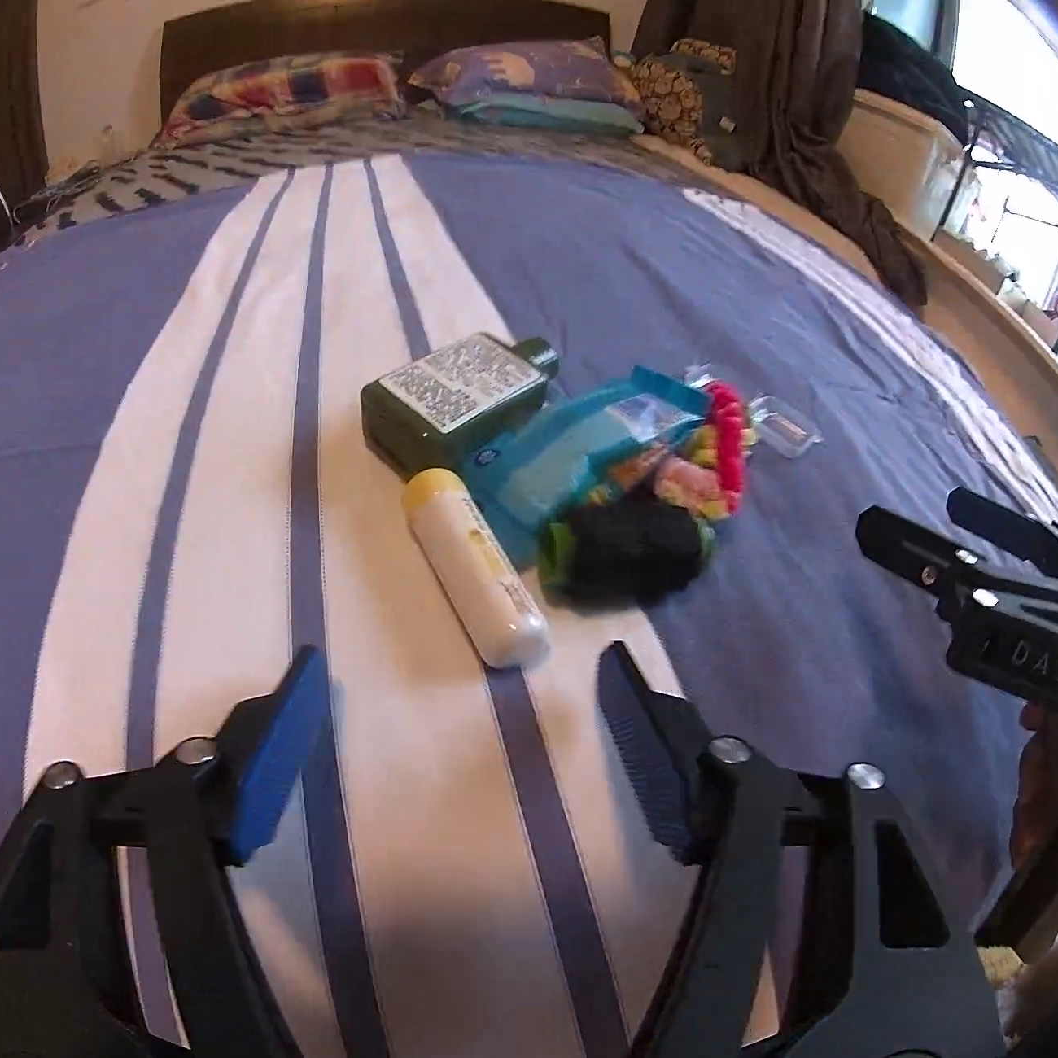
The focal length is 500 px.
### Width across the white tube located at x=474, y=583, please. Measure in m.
Maybe 0.019 m.

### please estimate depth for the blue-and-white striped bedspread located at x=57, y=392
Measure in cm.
About 20.4 cm.

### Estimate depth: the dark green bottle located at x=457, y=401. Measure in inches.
6.4 in from the camera.

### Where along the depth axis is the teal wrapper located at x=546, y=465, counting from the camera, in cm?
Estimated at 15.1 cm.

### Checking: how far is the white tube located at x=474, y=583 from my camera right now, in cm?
The camera is 12.9 cm from the white tube located at x=474, y=583.

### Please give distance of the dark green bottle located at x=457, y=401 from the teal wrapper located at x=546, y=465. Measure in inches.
About 1.5 in.

